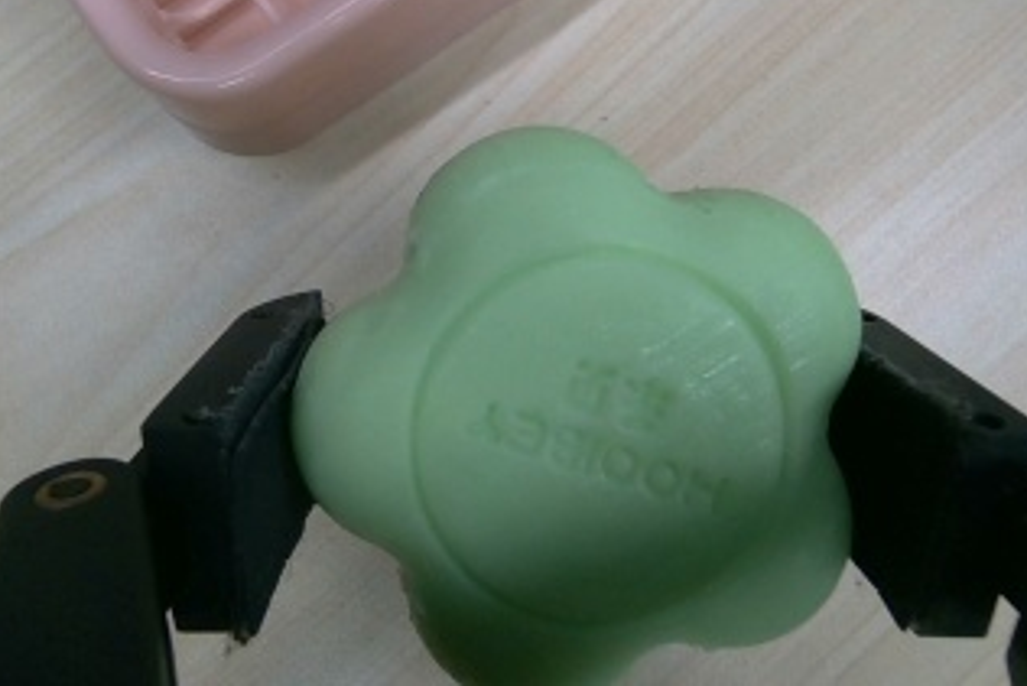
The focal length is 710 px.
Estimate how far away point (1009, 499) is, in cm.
6.7
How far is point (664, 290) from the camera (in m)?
0.068
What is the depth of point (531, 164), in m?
0.072
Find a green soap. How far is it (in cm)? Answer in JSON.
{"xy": [563, 401], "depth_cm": 6.9}
